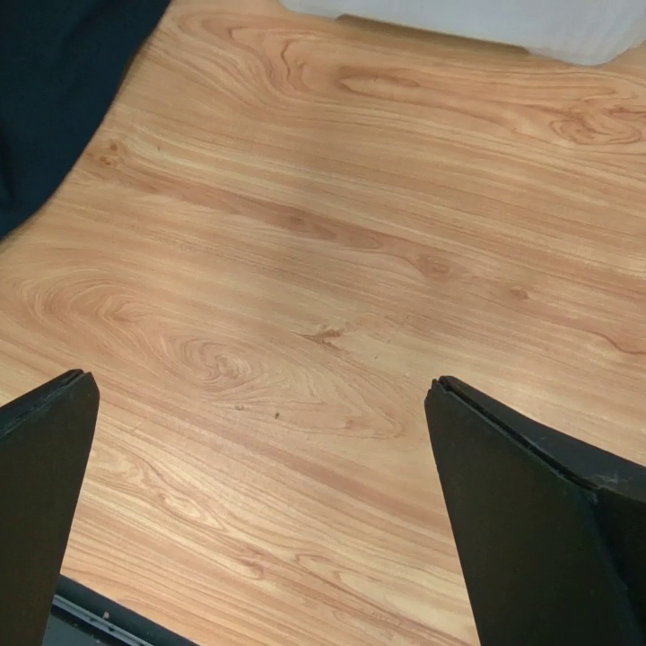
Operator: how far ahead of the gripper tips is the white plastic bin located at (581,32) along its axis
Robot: 208 millimeters
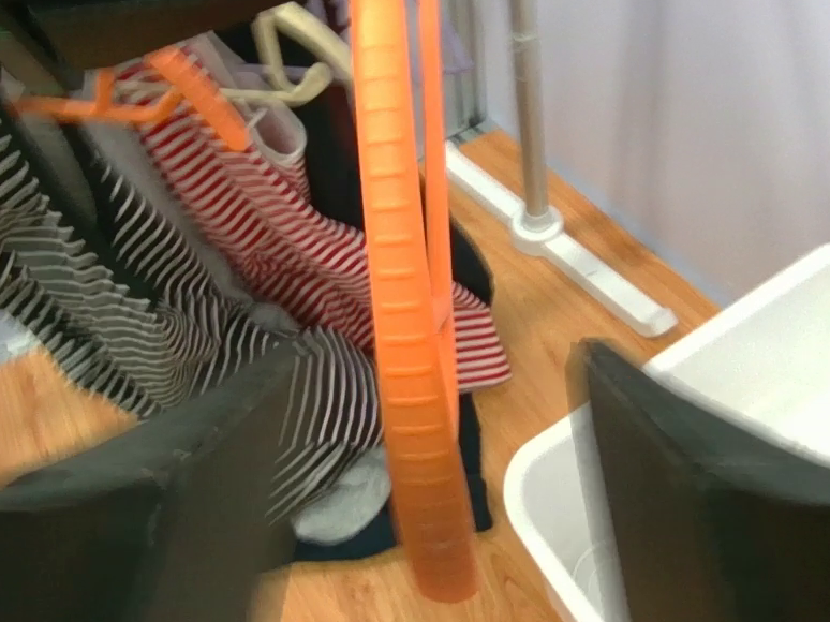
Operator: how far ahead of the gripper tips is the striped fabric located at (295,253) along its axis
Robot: 245 millimeters
